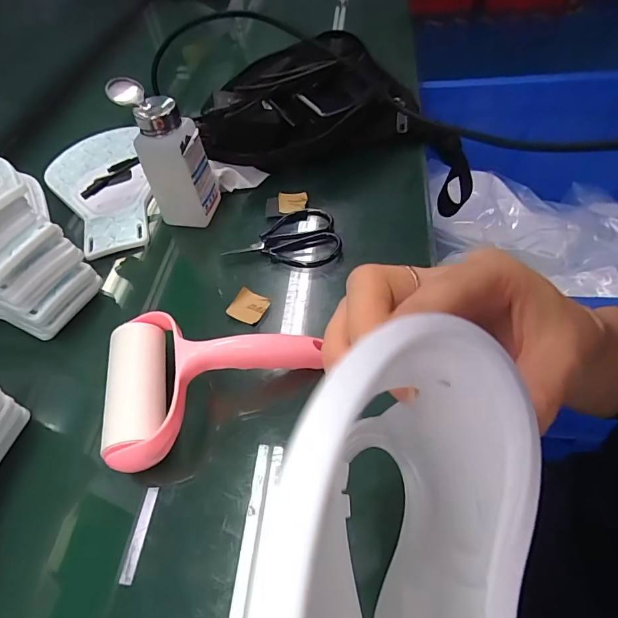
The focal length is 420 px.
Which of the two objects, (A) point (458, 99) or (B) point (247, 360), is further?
(A) point (458, 99)

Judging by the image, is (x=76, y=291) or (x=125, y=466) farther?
(x=76, y=291)

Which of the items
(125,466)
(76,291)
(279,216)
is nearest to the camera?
(125,466)

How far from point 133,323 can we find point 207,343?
75 millimetres

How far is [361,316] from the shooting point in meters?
0.148

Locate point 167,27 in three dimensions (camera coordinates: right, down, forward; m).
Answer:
(-0.392, -0.774, 1.116)

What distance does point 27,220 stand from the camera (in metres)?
0.327

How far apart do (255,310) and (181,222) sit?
0.503 ft

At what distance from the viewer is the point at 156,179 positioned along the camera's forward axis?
1.361 ft

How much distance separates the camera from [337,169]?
1.699 feet

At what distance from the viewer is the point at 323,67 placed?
46.9 cm

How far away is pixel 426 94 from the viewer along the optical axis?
702mm

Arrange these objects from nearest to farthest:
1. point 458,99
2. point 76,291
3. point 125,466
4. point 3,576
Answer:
point 125,466 < point 76,291 < point 3,576 < point 458,99

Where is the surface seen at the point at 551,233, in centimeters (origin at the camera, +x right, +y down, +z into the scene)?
(35.7, -11.1, 63.3)

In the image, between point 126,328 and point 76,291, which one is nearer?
point 126,328

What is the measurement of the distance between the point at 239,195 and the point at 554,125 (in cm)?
64.0

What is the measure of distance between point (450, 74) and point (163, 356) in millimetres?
2488

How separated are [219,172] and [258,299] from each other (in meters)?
0.168

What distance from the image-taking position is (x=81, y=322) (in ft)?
1.348

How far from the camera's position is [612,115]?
75.3 centimetres

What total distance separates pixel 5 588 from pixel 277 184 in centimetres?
61.6

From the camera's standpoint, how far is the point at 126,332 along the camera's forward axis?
1.093 feet

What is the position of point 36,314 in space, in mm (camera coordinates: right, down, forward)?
(-239, 5, 357)
